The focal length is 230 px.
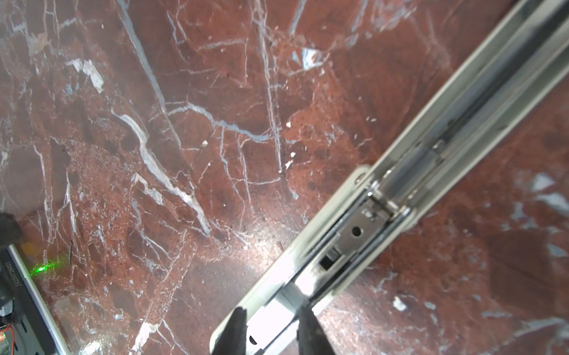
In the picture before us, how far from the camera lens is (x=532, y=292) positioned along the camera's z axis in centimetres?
9.8

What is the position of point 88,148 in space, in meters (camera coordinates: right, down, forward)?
(-0.172, -0.024, 0.191)

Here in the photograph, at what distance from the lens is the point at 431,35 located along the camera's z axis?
0.106m

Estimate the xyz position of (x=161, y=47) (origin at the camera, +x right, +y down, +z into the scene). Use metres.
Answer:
(-0.086, -0.084, 0.157)

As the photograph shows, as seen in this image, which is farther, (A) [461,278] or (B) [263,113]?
(B) [263,113]

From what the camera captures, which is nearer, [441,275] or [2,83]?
[441,275]

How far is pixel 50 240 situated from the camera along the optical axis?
0.727 feet

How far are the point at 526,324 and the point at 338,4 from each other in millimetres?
155

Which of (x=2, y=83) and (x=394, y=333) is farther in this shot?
(x=2, y=83)

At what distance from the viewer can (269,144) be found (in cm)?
13.3

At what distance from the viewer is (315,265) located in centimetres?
9.9

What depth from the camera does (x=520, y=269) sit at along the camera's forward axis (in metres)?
0.099

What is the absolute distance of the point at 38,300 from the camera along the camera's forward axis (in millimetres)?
236

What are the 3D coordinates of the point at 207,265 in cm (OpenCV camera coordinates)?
(-5.3, 5.7, 15.3)

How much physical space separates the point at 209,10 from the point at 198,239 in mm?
138

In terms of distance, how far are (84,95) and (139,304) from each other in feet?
0.569

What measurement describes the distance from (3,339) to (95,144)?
288 mm

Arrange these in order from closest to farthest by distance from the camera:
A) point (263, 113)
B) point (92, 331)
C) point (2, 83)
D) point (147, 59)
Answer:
point (263, 113)
point (147, 59)
point (92, 331)
point (2, 83)

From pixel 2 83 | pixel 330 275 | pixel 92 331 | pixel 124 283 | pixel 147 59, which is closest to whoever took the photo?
pixel 330 275

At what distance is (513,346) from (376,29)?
0.466 feet

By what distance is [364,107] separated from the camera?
0.116 meters

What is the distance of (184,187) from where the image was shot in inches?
6.16

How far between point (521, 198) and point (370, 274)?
67 millimetres
